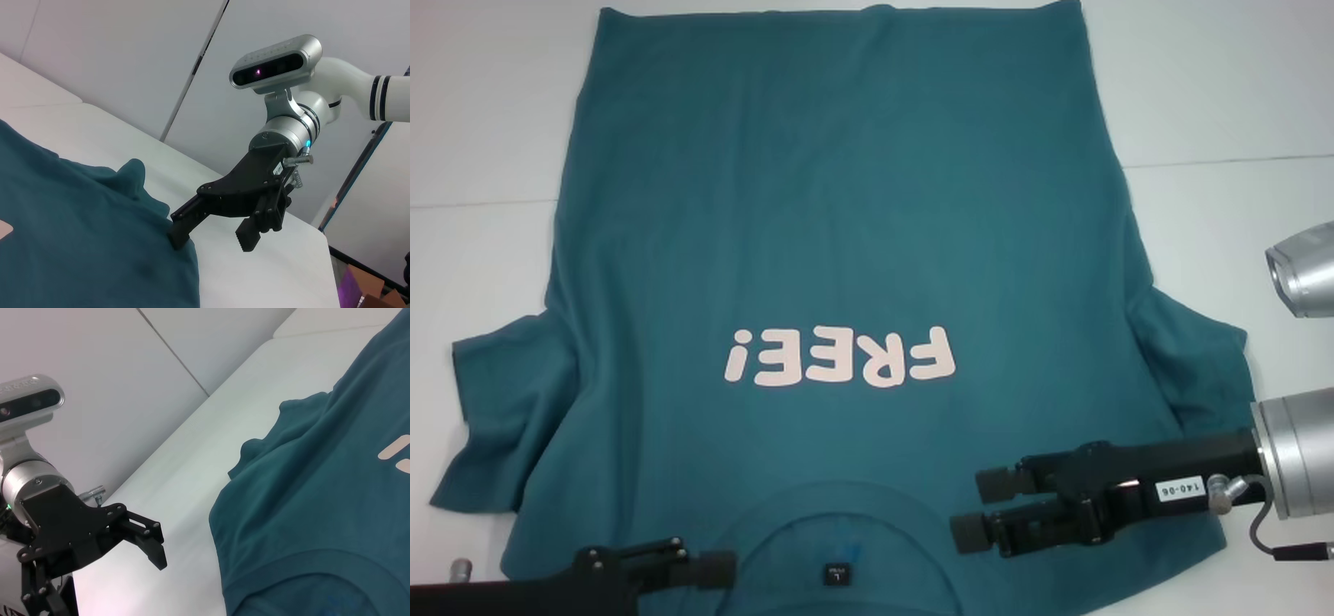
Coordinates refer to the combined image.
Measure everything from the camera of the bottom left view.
Please estimate how far pixel (304,549) lies from the shirt @ (320,501).
about 5.5 centimeters
Please estimate how far pixel (323,415) lies from pixel (170,470).
about 31.9 centimeters
Please estimate how far pixel (225,400) lies from pixel (181,541).
about 34.4 centimeters
